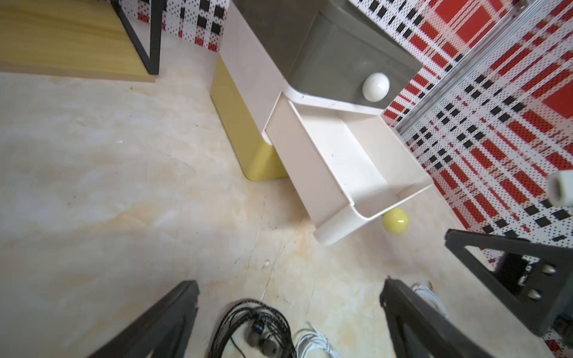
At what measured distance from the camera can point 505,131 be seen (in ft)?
1.90

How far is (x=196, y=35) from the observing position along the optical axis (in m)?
0.48

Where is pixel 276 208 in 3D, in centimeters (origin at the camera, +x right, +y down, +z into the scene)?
(-1.9, 4.3, 29.4)

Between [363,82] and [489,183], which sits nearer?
[363,82]

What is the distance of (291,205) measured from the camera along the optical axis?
31.2cm

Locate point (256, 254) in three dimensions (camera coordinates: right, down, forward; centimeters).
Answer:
(-4.0, 8.7, 24.1)

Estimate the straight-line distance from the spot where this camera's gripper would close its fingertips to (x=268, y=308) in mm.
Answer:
140

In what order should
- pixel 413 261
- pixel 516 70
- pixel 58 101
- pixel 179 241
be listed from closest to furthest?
pixel 179 241 → pixel 58 101 → pixel 413 261 → pixel 516 70

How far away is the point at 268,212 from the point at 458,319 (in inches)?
14.61

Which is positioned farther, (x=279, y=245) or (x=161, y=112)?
(x=161, y=112)

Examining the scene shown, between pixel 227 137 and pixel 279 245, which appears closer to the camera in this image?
pixel 279 245

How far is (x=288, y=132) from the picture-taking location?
0.716ft

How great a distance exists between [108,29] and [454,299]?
739 millimetres

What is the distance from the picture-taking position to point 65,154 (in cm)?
20.6

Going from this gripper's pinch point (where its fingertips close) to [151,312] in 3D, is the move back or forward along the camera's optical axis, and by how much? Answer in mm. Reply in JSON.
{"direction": "back", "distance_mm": 24}

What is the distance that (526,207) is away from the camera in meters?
0.53

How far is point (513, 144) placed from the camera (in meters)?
0.56

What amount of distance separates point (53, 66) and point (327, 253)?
1.362 feet

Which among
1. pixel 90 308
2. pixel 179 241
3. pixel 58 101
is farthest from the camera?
pixel 58 101

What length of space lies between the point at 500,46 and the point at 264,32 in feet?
2.62

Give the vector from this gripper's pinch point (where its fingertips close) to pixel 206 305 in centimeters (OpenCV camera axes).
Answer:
(-7.9, 6.3, 9.5)

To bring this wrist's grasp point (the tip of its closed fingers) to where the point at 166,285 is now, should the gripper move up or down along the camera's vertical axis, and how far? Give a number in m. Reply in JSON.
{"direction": "down", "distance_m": 0.043}

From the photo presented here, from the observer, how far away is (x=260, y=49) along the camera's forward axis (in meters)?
0.23

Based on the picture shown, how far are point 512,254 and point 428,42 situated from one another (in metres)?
0.65

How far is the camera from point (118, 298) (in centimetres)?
16.5

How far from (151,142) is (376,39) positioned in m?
0.28

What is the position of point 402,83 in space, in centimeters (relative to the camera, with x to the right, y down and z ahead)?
(15.8, -12.2, 28.1)
